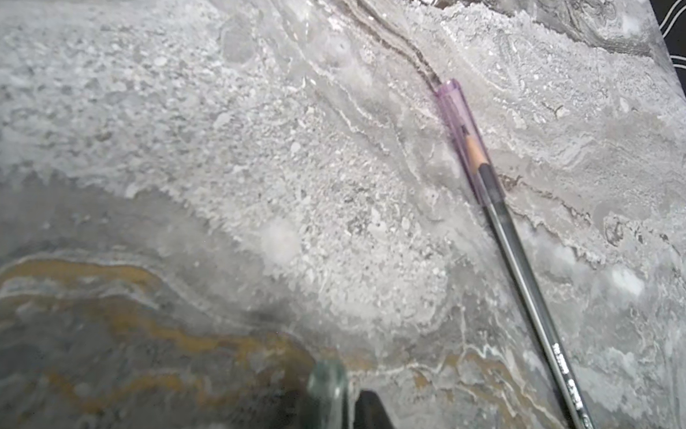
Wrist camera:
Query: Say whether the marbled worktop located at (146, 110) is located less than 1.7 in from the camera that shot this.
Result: no
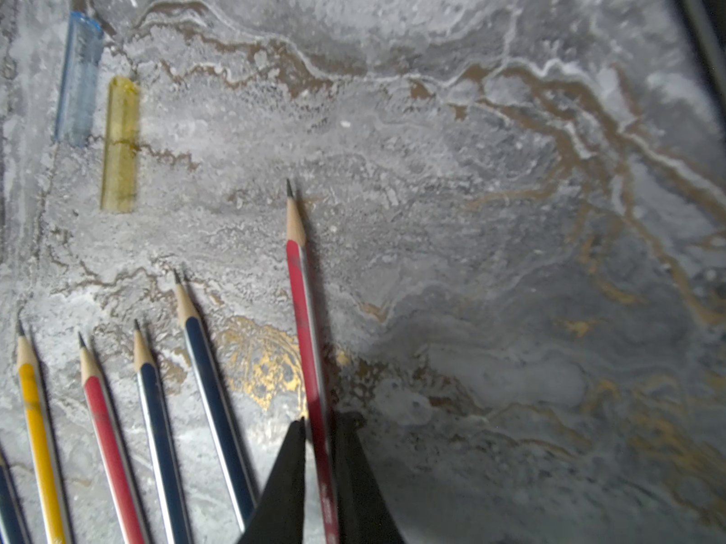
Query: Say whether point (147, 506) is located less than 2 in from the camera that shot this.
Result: no
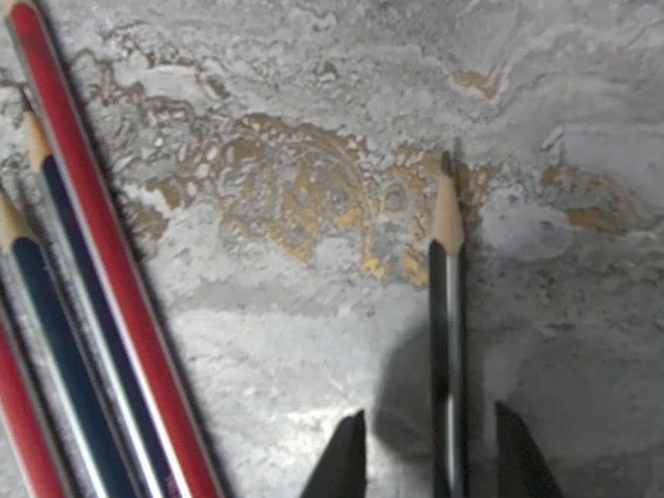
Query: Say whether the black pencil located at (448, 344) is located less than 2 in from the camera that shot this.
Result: no
